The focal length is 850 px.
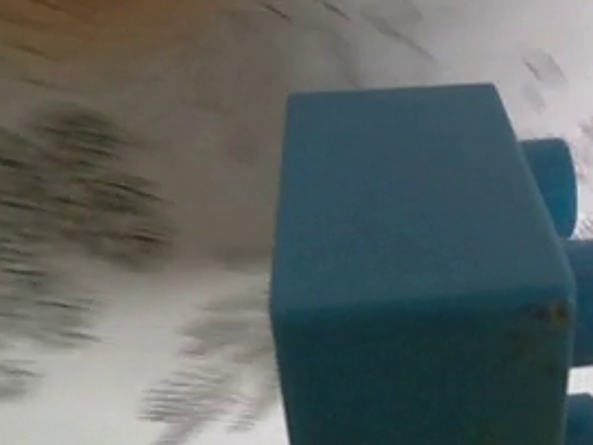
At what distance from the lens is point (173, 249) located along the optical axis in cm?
11.1

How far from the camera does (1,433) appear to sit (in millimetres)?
123

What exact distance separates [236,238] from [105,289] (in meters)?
0.02

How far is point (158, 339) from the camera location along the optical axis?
4.63 inches

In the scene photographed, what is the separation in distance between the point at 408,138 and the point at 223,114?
3.9 centimetres

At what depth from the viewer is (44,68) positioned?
0.10 metres

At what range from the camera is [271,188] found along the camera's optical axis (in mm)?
108

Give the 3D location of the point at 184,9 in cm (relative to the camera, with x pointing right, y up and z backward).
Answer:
(-1.2, 2.3, -9.6)

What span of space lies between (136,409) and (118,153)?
0.04 m

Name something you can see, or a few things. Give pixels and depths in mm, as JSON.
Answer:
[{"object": "blue lego", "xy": [421, 378], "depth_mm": 55}]

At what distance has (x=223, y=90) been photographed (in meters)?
0.10

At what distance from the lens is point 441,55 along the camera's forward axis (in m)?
0.10

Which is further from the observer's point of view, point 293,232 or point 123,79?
point 123,79

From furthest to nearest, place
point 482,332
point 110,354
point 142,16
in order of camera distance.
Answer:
point 110,354 → point 142,16 → point 482,332

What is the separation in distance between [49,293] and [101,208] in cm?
1.4

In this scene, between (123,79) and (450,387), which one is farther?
(123,79)

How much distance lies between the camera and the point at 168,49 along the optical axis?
0.322 ft

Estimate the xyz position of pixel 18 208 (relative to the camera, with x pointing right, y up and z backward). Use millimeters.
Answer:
(-32, 2, -106)
